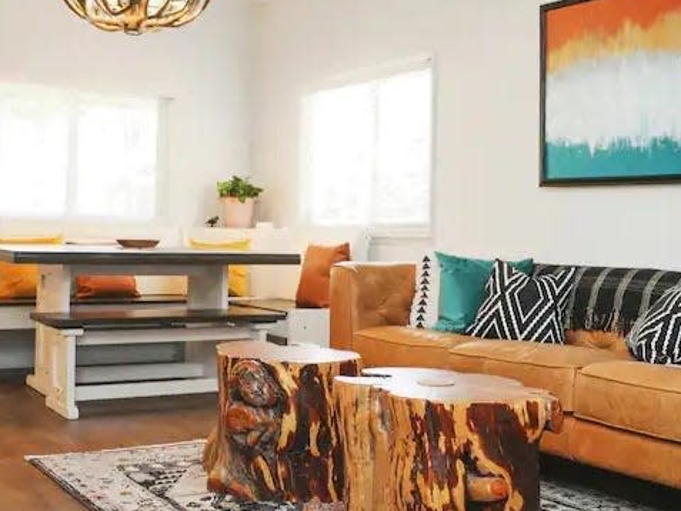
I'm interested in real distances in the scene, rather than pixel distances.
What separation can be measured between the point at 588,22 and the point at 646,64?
1.36 ft

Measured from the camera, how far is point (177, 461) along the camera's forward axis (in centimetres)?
382

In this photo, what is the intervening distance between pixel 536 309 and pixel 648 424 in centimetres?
113

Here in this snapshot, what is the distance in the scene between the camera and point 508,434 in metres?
2.58

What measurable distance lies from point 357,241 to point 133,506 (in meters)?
3.10

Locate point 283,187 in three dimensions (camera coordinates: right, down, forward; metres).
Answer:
(-0.42, -0.50, 7.10)

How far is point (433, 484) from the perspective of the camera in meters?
2.53

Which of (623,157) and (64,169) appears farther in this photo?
(64,169)

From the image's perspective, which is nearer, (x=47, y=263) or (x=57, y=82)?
(x=47, y=263)

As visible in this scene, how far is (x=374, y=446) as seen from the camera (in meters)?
2.68

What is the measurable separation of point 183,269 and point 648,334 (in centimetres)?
280

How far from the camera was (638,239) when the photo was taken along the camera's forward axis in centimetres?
444

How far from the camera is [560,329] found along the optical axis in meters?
4.24

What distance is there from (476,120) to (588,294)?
1.43m

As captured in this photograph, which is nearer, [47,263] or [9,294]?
[47,263]

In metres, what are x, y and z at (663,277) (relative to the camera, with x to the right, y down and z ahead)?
(1.34, 0.09, 4.08)

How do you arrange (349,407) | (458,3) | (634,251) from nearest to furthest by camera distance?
(349,407) < (634,251) < (458,3)

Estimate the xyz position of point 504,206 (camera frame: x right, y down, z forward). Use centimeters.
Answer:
(87, -26, 515)

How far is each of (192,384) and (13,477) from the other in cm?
178

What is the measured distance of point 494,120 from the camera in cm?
521

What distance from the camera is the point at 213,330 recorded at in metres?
5.35

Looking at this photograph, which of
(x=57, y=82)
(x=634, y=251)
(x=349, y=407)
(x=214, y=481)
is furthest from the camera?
(x=57, y=82)

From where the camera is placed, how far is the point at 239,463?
10.8 feet
